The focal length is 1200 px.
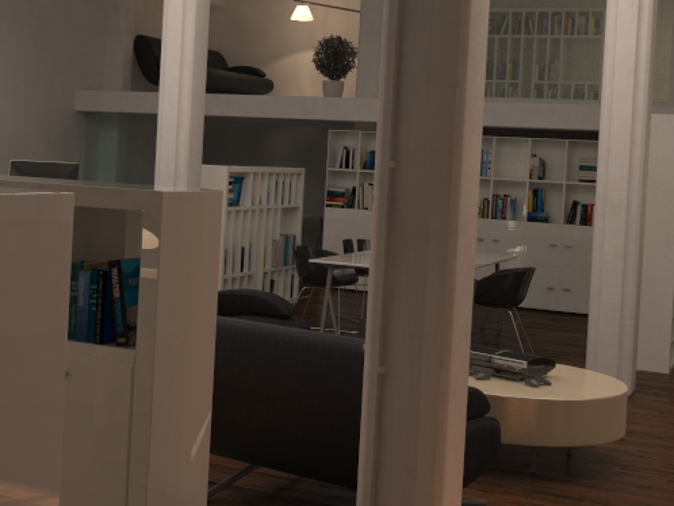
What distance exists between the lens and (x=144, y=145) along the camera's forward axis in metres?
19.9

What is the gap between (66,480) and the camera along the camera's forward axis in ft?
16.1

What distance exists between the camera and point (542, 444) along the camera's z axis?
26.8ft

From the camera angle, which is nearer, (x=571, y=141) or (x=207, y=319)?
(x=207, y=319)

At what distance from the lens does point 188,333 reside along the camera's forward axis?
499cm

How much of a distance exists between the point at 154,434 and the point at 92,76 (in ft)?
53.8

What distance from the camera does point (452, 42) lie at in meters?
5.46

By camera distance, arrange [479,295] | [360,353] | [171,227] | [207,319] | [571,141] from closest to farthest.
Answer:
[171,227] → [207,319] → [360,353] → [479,295] → [571,141]

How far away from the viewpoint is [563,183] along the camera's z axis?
17.5 meters

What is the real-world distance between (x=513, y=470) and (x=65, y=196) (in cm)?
523

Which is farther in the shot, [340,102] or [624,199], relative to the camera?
[340,102]

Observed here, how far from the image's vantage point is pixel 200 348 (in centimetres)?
511

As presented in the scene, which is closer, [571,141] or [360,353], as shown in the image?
[360,353]

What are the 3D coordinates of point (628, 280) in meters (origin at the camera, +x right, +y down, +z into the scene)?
(2.68, 0.24, 11.51)

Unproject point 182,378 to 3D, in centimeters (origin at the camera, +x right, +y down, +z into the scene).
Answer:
(-64, 52, 497)

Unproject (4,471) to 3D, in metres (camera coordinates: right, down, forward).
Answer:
(-1.08, 0.71, 3.86)

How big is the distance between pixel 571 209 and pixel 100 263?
13.3 meters

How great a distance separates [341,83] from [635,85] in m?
8.98

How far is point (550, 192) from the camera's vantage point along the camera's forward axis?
18.0 meters

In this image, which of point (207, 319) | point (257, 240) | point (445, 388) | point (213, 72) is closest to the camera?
point (207, 319)

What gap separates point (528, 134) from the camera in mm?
18165

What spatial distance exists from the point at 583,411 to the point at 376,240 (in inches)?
125

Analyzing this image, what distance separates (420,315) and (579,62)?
519 inches
